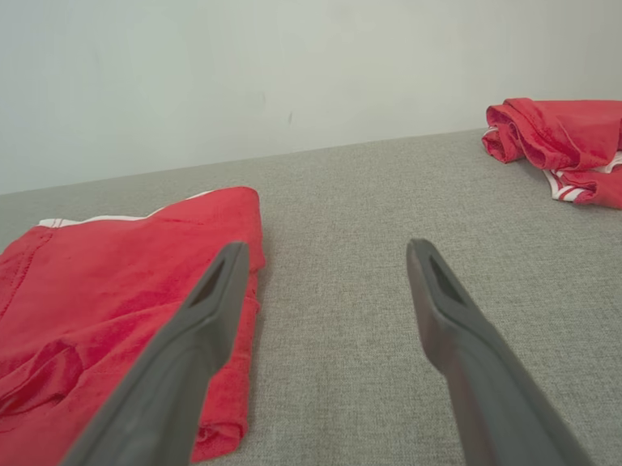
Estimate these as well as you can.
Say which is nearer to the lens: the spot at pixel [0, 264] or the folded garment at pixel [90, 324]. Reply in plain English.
Between the spot at pixel [0, 264] and the folded garment at pixel [90, 324], the one more in the foreground is the folded garment at pixel [90, 324].

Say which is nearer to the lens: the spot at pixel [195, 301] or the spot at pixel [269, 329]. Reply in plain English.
Between the spot at pixel [195, 301] and the spot at pixel [269, 329], the one more in the foreground is the spot at pixel [195, 301].

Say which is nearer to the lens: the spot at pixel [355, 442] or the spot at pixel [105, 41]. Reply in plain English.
Between the spot at pixel [355, 442] and the spot at pixel [105, 41], the one more in the foreground is the spot at pixel [355, 442].

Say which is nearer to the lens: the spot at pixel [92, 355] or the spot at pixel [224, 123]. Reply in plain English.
Between the spot at pixel [92, 355] and the spot at pixel [224, 123], the one more in the foreground is the spot at pixel [92, 355].

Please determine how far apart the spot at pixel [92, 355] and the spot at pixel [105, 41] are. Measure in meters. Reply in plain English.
The estimated distance from the spot at pixel [105, 41] to the spot at pixel [92, 355] is 0.570 m.

